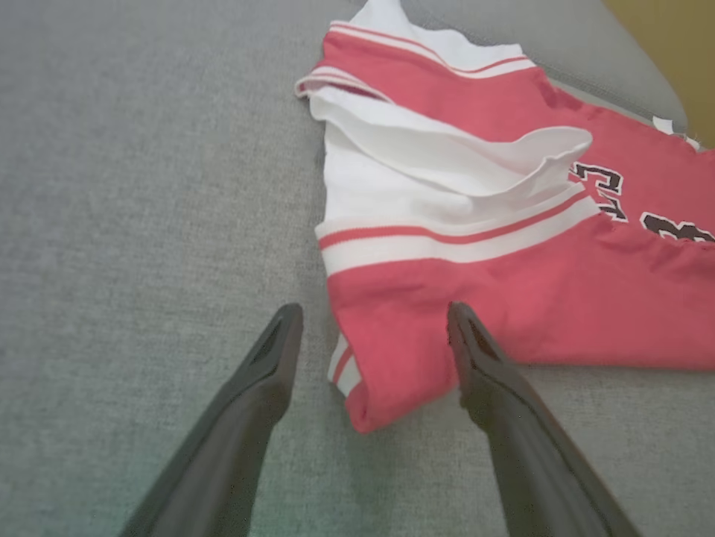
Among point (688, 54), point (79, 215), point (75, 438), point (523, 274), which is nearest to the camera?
point (75, 438)

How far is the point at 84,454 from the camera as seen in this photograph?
0.316ft

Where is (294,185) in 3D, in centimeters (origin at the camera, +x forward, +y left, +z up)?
(16.0, 2.7, 3.6)

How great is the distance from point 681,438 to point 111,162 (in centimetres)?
26.8

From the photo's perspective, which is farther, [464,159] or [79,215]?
[464,159]

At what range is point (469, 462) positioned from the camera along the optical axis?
0.122 m

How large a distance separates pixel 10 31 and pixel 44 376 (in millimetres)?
171

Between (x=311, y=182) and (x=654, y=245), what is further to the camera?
(x=654, y=245)

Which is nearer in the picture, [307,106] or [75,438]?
[75,438]

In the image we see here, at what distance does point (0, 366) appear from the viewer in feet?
0.328

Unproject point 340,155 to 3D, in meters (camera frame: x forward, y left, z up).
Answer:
(0.165, 0.007, 0.050)

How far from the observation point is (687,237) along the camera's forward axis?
0.226 metres

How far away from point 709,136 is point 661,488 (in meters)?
0.757

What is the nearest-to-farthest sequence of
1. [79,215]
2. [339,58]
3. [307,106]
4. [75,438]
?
[75,438] → [79,215] → [307,106] → [339,58]

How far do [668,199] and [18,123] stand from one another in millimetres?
371

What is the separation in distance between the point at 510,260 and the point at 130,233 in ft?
0.480

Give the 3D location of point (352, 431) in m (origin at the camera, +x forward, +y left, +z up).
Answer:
(0.116, 0.002, -0.053)

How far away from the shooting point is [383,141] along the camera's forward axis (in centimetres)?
16.3

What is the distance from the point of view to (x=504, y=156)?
0.165 meters

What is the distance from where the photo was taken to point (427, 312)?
0.392 feet

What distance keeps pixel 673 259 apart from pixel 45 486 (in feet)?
0.953

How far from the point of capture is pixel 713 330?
179 mm

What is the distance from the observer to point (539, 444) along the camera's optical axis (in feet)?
0.203
